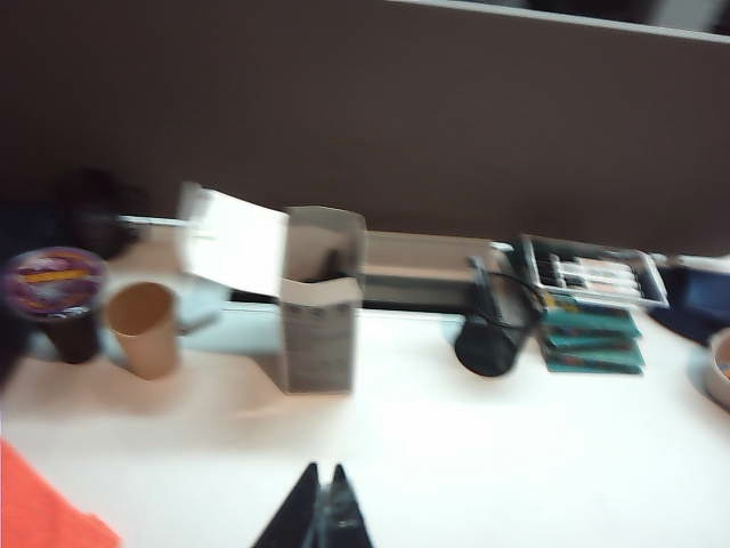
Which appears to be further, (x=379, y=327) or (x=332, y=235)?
(x=379, y=327)

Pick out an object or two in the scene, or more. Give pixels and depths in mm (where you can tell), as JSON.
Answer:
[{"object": "paper cup", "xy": [143, 329]}, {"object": "black mesh pen holder", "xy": [493, 330]}, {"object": "open white carton", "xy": [321, 303], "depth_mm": 485}]

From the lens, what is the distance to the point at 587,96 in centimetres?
63.4

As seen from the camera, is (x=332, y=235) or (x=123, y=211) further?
(x=123, y=211)

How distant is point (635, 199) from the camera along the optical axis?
75.2 cm

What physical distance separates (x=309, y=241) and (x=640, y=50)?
43.7 cm

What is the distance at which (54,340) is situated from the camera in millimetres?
541

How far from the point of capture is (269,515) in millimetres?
503

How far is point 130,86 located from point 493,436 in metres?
0.581

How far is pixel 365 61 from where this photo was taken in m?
0.592

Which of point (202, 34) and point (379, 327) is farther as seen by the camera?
point (379, 327)

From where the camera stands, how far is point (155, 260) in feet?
2.384

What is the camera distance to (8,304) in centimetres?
50.3

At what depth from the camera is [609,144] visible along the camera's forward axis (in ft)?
2.244

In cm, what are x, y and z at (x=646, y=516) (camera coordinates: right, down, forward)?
(28.3, 25.2, 54.2)

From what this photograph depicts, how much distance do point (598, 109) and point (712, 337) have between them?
35.4 centimetres

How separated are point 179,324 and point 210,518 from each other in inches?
9.26

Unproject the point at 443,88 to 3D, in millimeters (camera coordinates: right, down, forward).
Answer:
(82, -223, 619)
